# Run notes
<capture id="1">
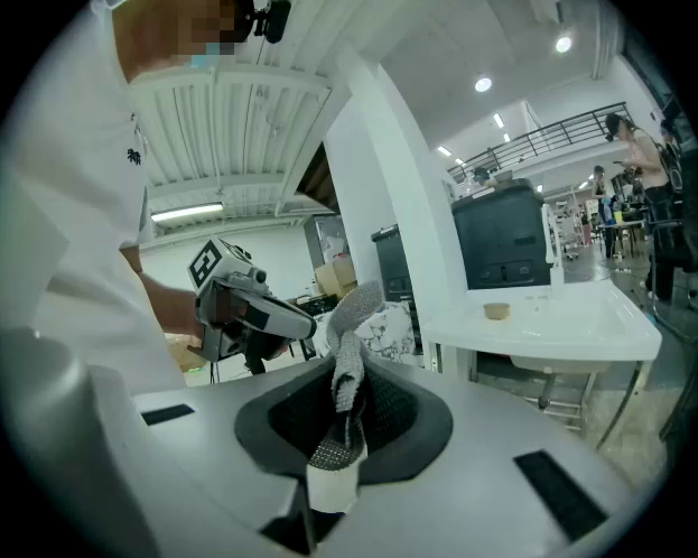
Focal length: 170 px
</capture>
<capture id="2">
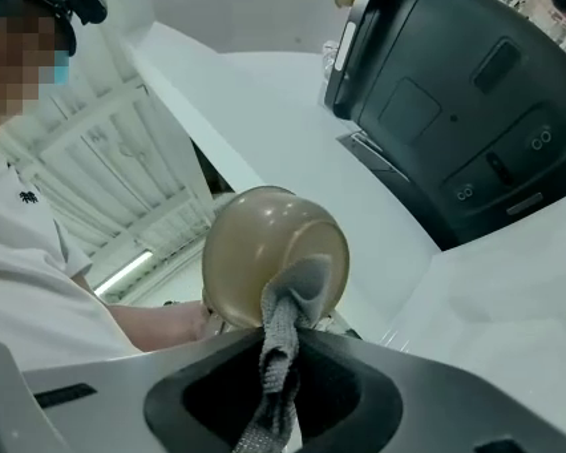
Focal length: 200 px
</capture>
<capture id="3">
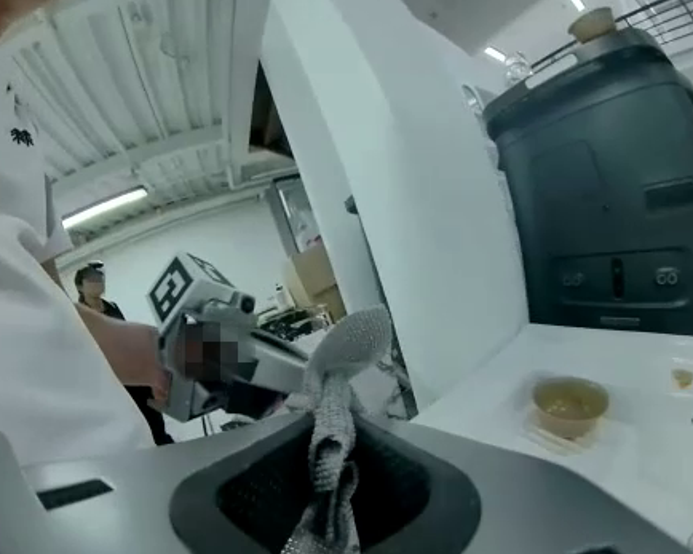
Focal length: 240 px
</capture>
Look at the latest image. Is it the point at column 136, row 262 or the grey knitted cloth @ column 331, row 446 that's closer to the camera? The grey knitted cloth @ column 331, row 446.
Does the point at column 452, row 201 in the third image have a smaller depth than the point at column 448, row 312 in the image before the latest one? No.
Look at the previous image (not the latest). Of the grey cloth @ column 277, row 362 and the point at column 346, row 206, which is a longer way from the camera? The point at column 346, row 206.
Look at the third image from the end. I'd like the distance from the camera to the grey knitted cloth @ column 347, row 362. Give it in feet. 0.3 ft.
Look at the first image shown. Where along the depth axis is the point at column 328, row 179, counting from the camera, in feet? 8.6 ft.
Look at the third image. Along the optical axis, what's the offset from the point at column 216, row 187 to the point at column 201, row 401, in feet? -9.4 ft.
